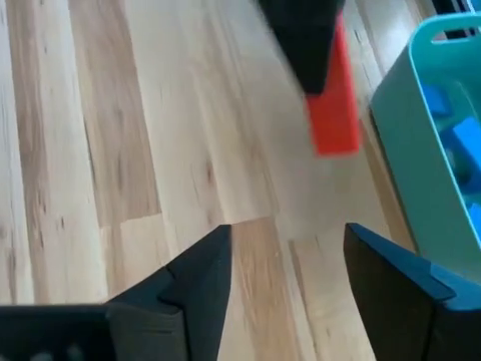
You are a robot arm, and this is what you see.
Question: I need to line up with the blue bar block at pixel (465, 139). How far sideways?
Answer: 163 millimeters right

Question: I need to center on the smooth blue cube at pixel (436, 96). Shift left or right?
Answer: Right

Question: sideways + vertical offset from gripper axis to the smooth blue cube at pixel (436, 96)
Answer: 154 millimeters right, 24 millimeters up

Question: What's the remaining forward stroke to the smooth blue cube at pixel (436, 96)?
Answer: Approx. 217 millimeters

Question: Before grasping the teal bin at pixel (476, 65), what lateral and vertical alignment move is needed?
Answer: 191 millimeters right, 51 millimeters up

